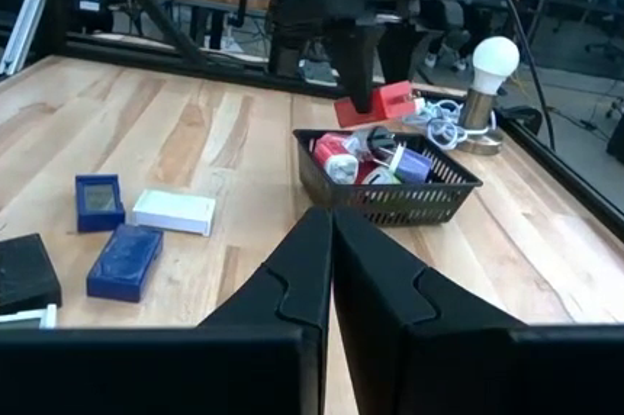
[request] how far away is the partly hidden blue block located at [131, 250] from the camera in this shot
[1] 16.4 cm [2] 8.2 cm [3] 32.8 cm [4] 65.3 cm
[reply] [3] 32.8 cm
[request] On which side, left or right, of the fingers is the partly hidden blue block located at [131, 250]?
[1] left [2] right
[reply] [1] left
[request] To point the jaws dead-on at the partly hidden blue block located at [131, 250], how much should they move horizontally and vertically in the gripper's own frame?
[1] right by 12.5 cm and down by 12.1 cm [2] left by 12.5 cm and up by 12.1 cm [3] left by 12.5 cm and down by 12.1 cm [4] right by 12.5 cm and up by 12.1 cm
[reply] [3] left by 12.5 cm and down by 12.1 cm
